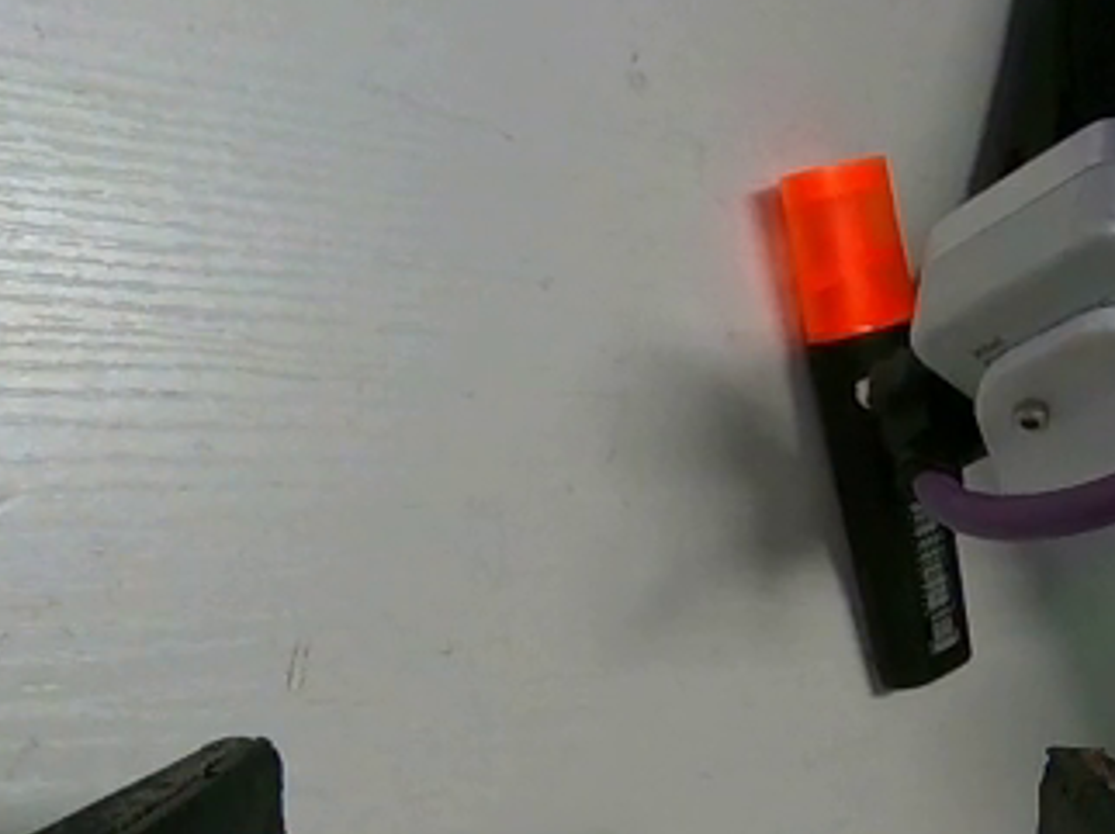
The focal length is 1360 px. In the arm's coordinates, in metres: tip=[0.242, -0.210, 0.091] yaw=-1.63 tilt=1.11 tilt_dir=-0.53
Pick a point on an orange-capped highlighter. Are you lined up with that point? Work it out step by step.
Orange-capped highlighter: pixel (839, 209)
Going straight down, the gripper lands at: (325, 745)
Gap right in the picture ≈ 0.094 m
Gap up in the picture ≈ 0.100 m
Picture right, in the arm's axes = (cos(yaw), sin(yaw)) = (cos(-1.63), sin(-1.63)) = (-0.059, -0.998)
Picture up, in the arm's axes = (-sin(yaw), cos(yaw)) = (0.998, -0.059)
Move = gap right · picture right + gap up · picture up = 0.094 · (-0.059, -0.998) + 0.100 · (0.998, -0.059) = (0.094, -0.100) m
New position = tip + move = (0.242, -0.210) + (0.094, -0.100) = (0.336, -0.310) m
Distance to move = √(0.094² + (-0.100)²) = 0.137 m
Lined up (within 0.02 m)? 0.137 ≥ 0.02, so no
